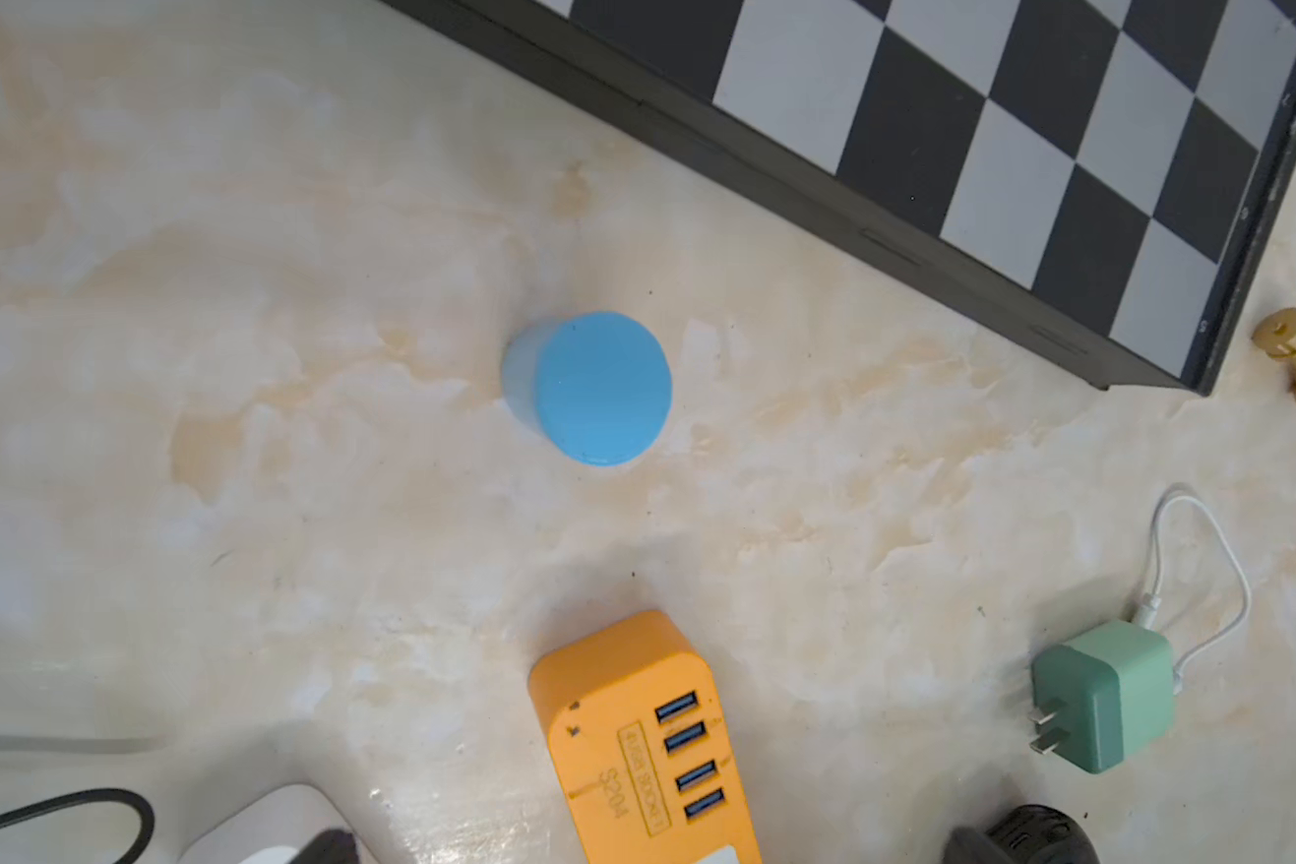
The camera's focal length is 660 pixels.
For a grab at the centre of this view, which way should the robot correct to get the green charger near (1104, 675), right or left? -> right
Which object has less sideways clearance from the picture's right border, the orange power strip or the green charger? -> the green charger
